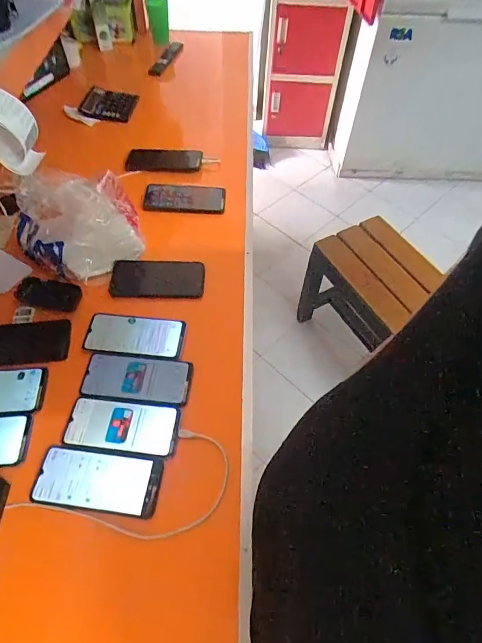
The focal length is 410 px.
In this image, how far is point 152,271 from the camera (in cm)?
76.6

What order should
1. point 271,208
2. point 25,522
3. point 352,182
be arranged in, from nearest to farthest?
point 25,522 < point 271,208 < point 352,182

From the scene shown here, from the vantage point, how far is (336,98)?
8.174ft

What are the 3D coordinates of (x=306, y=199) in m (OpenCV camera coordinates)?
(0.356, -0.666, 2.243)

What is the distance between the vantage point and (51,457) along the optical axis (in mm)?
573

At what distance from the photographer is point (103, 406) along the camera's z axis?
0.615m

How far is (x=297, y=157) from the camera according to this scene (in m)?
2.621

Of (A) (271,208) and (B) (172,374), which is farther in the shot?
(A) (271,208)

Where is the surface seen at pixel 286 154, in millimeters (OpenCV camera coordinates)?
(284, -1041, 2567)

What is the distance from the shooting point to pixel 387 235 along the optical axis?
159.2 centimetres

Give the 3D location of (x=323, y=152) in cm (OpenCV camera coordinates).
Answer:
(53.3, -109.0, 265.2)

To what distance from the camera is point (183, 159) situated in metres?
1.024

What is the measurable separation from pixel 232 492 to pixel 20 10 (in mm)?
886

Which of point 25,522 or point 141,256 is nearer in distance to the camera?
point 25,522

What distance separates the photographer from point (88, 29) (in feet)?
4.348

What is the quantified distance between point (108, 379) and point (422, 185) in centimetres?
249.1

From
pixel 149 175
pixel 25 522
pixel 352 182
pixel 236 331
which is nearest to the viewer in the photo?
pixel 25 522

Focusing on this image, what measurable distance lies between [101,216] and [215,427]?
68.4cm

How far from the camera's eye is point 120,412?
612 millimetres

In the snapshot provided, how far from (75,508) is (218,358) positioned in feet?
1.994

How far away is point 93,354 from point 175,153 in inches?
23.29

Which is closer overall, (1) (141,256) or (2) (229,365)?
(1) (141,256)

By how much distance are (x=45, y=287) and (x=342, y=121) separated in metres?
2.313
